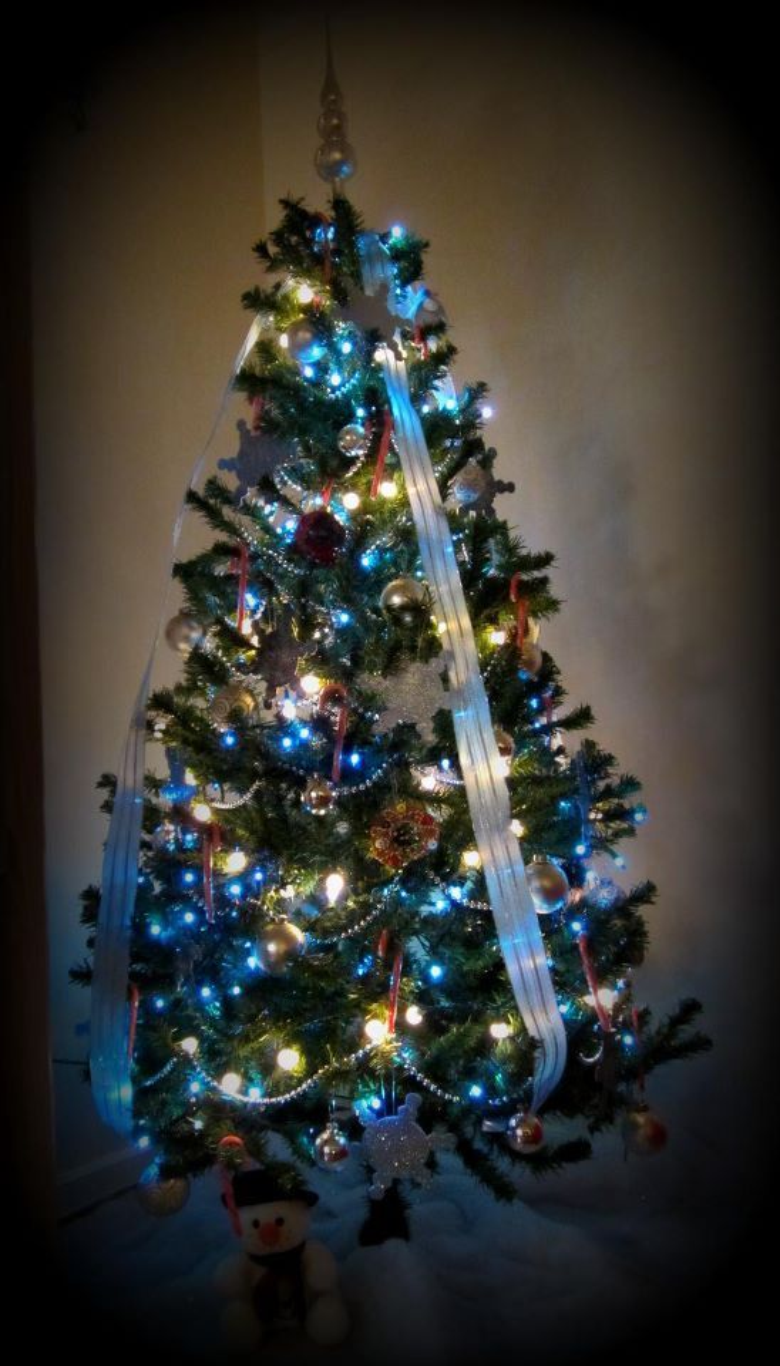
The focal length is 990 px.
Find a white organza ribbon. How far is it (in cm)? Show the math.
Pixel: (474, 724)
Opposite edges: (367, 234), (552, 1087)
Size in pixels = √((552 - 367)² + (1087 - 234)²) = 873 px
Actual size ≈ 131.8 cm
Depth = focal length × actual size / size in pixels = 990 × 131.8 / 873 = 149.5 cm
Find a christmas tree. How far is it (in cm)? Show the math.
Pixel: (365, 783)
Opposite edges: (330, 108), (382, 1235)
Size in pixels = √((382 - 330)² + (1235 - 108)²) = 1128 px
Actual size ≈ 188.5 cm
Depth = focal length × actual size / size in pixels = 990 × 188.5 / 1128 = 165.4 cm
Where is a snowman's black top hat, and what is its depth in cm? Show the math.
Pixel: (266, 1188)
Opposite edges: (234, 1184), (318, 1197)
Size in pixels = √((318 - 234)² + (1197 - 1184)²) = 85 px
Actual size ≈ 12.6 cm
Depth = focal length × actual size / size in pixels = 990 × 12.6 / 85 = 146.8 cm
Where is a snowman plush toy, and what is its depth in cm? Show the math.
Pixel: (278, 1265)
Opposite edges: (251, 1168), (313, 1341)
Size in pixels = √((313 - 251)² + (1341 - 1168)²) = 184 px
Actual size ≈ 27.0 cm
Depth = focal length × actual size / size in pixels = 990 × 27.0 / 184 = 145.3 cm
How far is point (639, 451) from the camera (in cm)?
217.0
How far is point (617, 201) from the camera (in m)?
2.18
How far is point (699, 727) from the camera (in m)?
2.07
